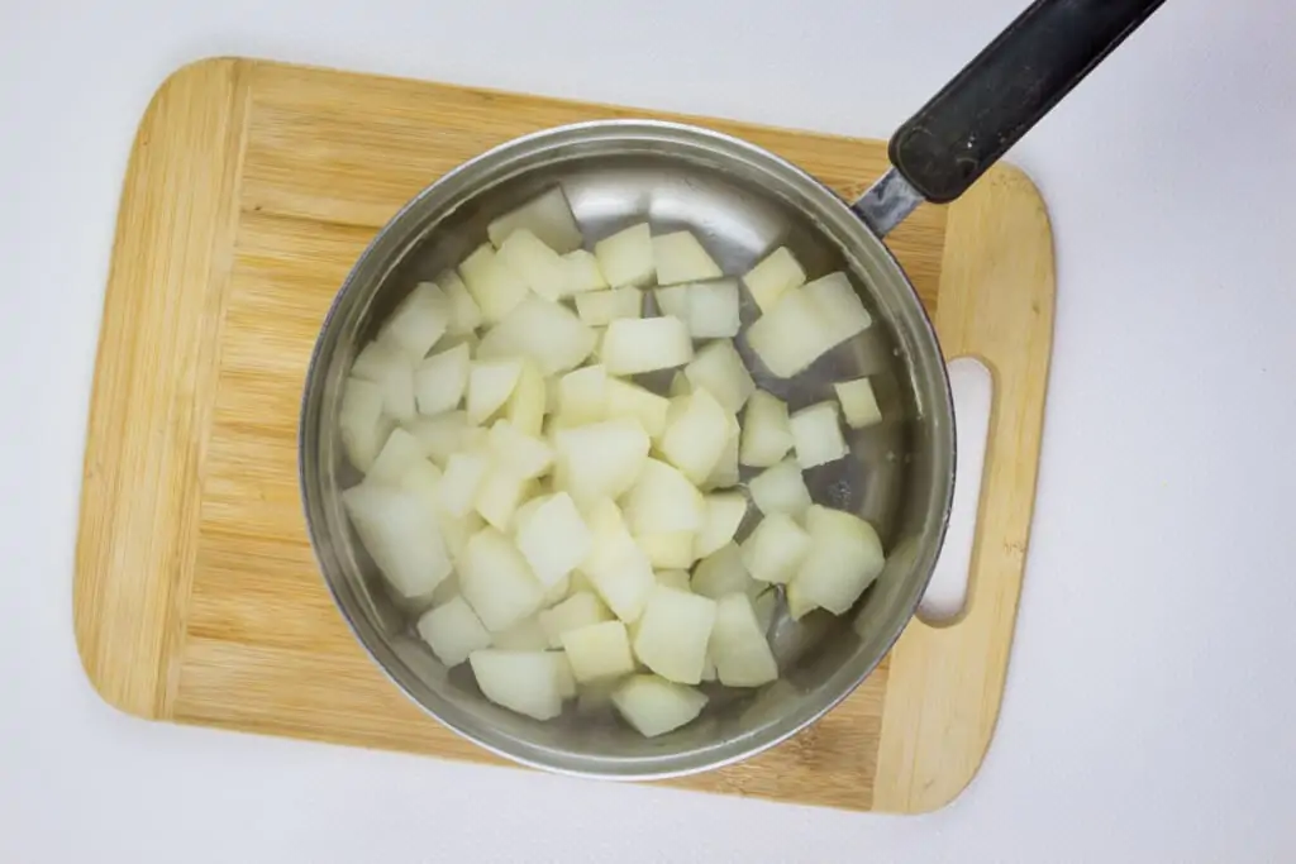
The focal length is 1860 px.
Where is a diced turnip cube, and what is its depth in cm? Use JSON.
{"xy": [616, 563], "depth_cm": 58.2}
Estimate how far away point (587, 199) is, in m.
0.623
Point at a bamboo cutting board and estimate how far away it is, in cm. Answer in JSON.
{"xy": [237, 385], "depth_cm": 60.2}
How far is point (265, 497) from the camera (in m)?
0.603
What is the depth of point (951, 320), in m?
0.613
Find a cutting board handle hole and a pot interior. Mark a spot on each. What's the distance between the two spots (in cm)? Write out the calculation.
Cutting board handle hole: pixel (965, 490), depth ~ 62.6 cm
Pot interior: pixel (737, 240), depth ~ 62.7 cm
Gap across the image ~ 11.4 cm
Depth gap = 62.7 - 62.6 = 0.1 cm
Straight-line distance = sqrt(gap across the image**2 + depth gap**2) = sqrt(11.4**2 + 0.1**2) = 11.4 cm
